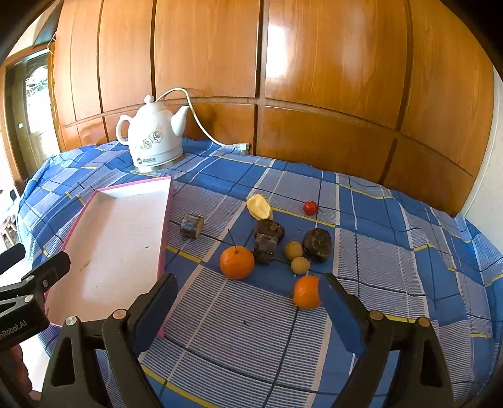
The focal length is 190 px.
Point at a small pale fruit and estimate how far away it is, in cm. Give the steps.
Pixel: (292, 248)
Edges: (284, 253), (302, 246)
Size in the image = sqrt((302 - 284)^2 + (253 - 246)^2) = 19 px
Actual size: about 2.6 cm
Depth = focal length * actual size / size in the image = 190 * 2.6 / 19 = 26.0 cm
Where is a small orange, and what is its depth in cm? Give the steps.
Pixel: (236, 260)
Edges: (219, 262), (254, 262)
Size in the image = 254 - 219 = 35 px
Actual size: about 4.1 cm
Depth = focal length * actual size / size in the image = 190 * 4.1 / 35 = 22.3 cm
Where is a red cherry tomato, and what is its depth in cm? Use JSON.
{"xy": [310, 206], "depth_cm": 32.9}
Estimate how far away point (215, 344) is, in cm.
16.4
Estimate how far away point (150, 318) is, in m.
0.072
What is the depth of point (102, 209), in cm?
31.5
